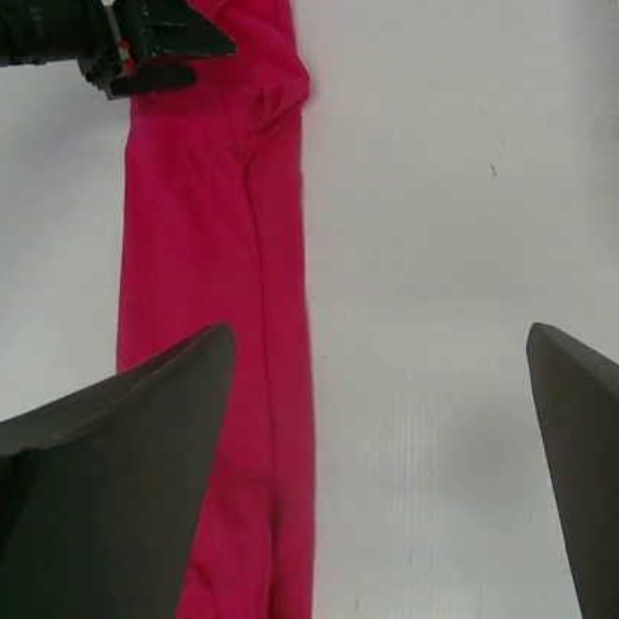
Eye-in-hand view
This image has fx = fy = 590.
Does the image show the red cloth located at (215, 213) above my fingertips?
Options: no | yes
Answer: yes
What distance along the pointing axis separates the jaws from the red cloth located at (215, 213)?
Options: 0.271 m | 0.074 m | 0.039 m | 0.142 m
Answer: 0.271 m
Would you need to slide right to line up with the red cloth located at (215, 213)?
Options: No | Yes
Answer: No
